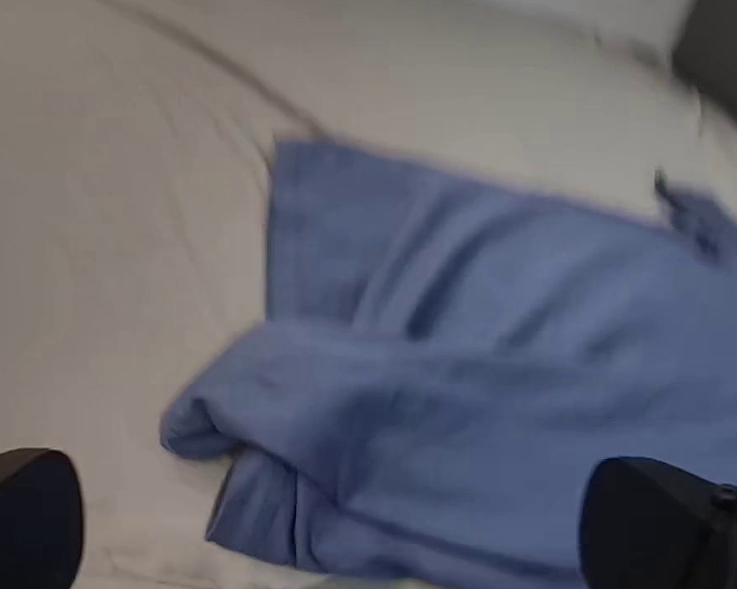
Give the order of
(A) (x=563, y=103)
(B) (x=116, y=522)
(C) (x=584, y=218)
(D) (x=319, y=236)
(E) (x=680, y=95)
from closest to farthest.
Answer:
(B) (x=116, y=522)
(D) (x=319, y=236)
(C) (x=584, y=218)
(A) (x=563, y=103)
(E) (x=680, y=95)

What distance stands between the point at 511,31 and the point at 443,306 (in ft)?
3.29

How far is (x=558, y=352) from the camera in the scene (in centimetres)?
30.0

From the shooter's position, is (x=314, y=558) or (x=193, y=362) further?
(x=193, y=362)

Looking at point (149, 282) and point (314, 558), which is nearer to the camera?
point (314, 558)

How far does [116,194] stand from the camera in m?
0.31

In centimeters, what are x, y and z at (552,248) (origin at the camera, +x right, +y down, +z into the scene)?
(15.1, -3.4, 37.0)

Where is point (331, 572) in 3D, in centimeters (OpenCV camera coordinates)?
(-1.4, 12.1, 18.5)

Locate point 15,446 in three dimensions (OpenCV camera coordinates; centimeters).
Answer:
(-16.4, 7.9, 17.8)

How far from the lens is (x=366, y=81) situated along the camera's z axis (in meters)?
0.55

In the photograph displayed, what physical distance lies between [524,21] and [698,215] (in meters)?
0.99

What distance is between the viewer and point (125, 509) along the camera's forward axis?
180 millimetres

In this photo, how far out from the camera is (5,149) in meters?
0.30

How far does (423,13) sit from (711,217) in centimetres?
72.2

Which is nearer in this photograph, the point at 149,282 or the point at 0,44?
the point at 149,282

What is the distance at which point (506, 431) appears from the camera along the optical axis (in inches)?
9.75

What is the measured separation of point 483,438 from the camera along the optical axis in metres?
0.24

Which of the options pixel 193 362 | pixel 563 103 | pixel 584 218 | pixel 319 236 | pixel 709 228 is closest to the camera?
pixel 193 362

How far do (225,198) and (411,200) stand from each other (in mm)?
147

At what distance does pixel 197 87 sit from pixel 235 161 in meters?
0.14

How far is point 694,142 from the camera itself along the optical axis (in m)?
0.81

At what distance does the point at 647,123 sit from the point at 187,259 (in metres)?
0.87

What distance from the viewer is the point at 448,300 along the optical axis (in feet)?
1.03
